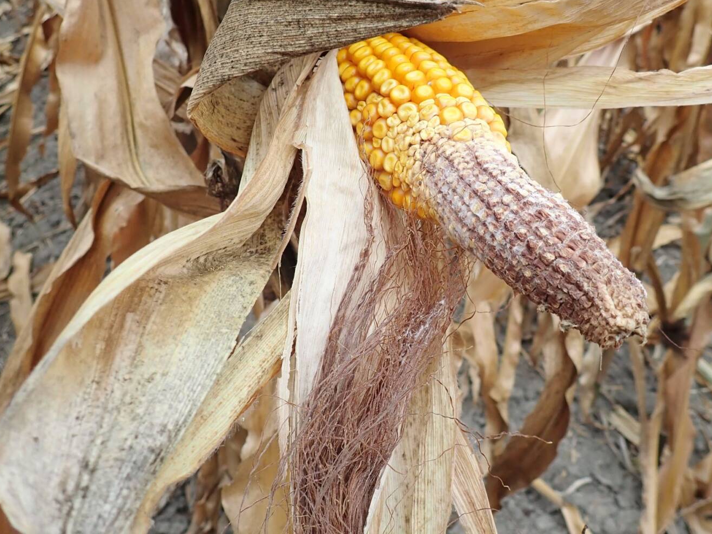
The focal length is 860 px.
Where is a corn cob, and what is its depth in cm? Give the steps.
Position in the image: (480, 186)
Opposite edges: (343, 49), (631, 334)
Apparent span = √((631 − 343)² + (334 − 49)²) = 405 px
True span ≈ 14.7 cm
Depth = focal length × true span ÷ apparent span = 860 × 14.7 ÷ 405 = 31.2 cm
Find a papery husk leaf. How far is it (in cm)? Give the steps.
Position in the image: (324, 225)
Opposite edges: (298, 404), (334, 54)
Apparent span = √((334 − 298)² + (404 − 54)²) = 352 px
True span ≈ 14.1 cm
Depth = focal length × true span ÷ apparent span = 860 × 14.1 ÷ 352 = 34.4 cm
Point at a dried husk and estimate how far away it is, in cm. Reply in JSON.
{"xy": [302, 13], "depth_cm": 32.9}
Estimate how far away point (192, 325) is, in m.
0.344
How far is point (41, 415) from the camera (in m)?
0.337
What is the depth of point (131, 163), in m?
0.452
